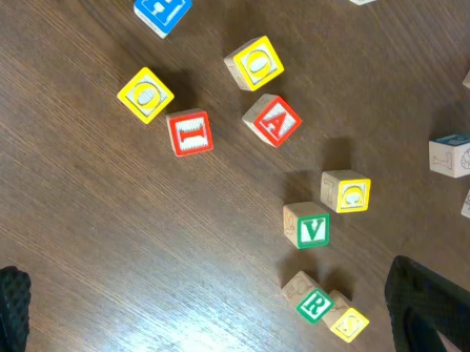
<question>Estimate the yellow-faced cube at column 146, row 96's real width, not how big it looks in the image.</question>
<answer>3.1 cm.</answer>
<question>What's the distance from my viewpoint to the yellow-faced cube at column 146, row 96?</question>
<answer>24.8 cm.</answer>
